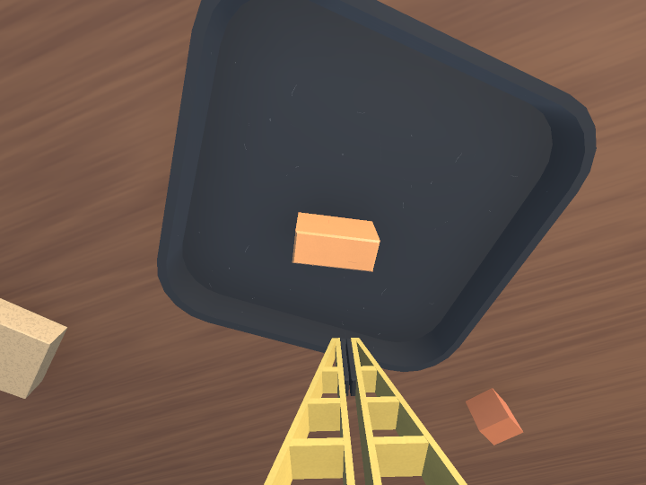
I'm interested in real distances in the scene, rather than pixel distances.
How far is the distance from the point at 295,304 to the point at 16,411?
0.34 m

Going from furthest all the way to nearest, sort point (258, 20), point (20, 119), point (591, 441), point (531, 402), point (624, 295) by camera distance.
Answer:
point (591, 441) > point (531, 402) > point (624, 295) > point (20, 119) > point (258, 20)

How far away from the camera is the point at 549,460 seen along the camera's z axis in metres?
0.38

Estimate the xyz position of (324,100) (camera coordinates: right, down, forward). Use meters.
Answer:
(0.001, -0.090, 0.193)

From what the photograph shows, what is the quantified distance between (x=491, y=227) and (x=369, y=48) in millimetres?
155

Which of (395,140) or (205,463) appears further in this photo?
(205,463)

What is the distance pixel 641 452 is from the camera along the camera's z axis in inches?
14.88

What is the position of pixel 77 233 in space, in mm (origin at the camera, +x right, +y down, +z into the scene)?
(-189, -7, 235)

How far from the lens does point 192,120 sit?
0.573 ft

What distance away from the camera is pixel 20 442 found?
35.1 cm

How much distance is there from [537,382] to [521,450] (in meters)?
0.12

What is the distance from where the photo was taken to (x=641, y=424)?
35.3 cm

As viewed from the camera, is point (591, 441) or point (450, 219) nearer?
point (450, 219)

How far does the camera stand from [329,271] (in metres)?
0.25

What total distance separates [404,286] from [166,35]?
23.9 centimetres

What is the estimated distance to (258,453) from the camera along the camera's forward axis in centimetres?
36.7

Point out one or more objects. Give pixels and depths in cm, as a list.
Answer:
- block (335,242): 19.9 cm
- cube (493,417): 30.1 cm
- tray (359,151): 20.8 cm

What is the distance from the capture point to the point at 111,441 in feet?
1.16
